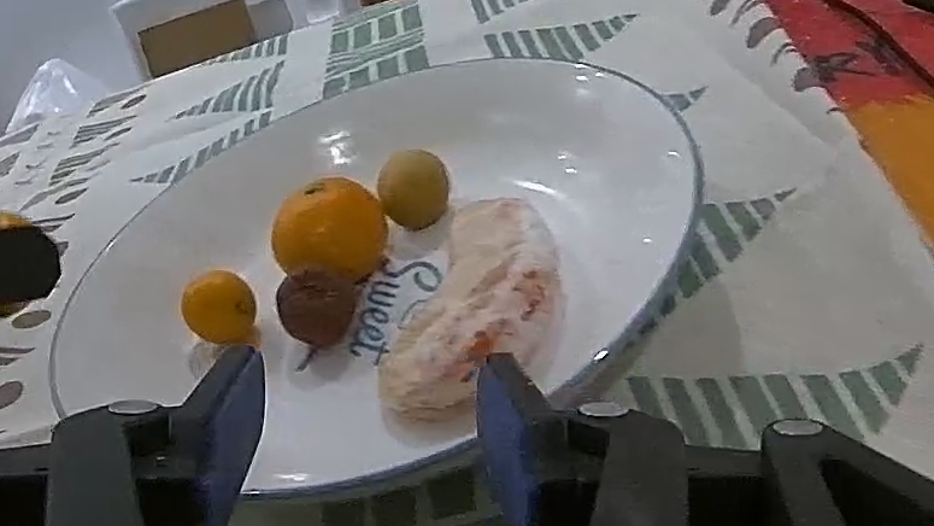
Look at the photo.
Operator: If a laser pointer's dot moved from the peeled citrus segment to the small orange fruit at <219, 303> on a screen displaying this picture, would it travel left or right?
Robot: left
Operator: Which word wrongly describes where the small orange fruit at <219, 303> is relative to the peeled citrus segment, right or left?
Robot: right
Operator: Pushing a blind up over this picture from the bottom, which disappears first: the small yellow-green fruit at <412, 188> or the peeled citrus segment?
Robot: the peeled citrus segment
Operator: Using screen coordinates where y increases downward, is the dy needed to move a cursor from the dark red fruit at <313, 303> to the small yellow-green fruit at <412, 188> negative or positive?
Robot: negative
